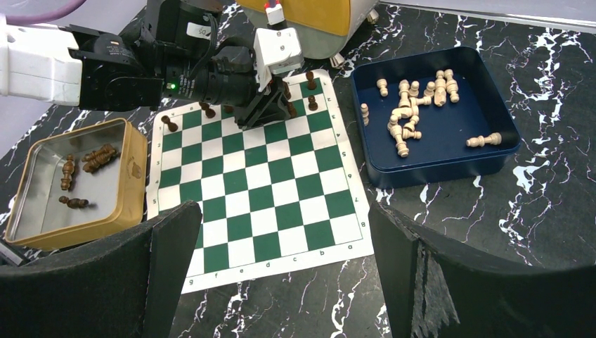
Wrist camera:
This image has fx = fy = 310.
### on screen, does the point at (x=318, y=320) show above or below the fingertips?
Below

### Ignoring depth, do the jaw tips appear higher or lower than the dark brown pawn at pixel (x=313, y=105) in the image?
Lower

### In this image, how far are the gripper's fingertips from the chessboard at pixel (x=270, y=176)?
roughly 32.0 cm

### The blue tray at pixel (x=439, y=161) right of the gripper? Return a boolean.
True

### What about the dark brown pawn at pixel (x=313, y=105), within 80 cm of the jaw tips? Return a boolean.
True

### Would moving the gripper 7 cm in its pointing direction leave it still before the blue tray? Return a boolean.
True

